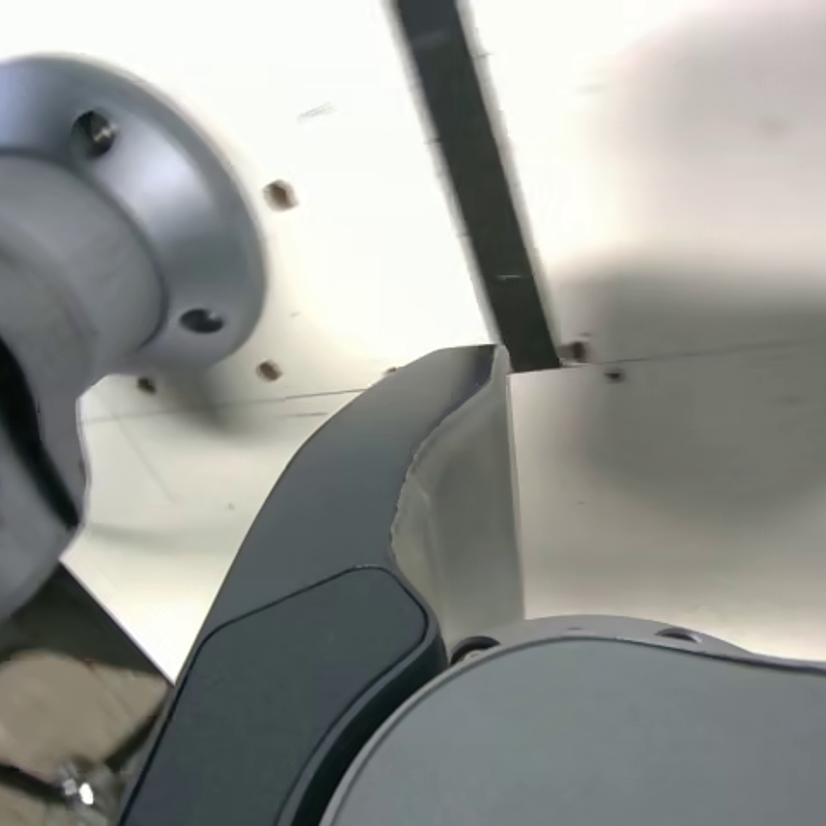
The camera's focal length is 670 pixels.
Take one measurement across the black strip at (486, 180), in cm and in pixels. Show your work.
Real size ≈ 1.5 cm
Edges: (455, 190), (506, 174)
Size in the image = √((506 - 455)² + (190 - 174)²) = 53 px
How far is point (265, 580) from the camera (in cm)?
7.5
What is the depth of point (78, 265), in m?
0.175
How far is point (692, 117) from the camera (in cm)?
16.8
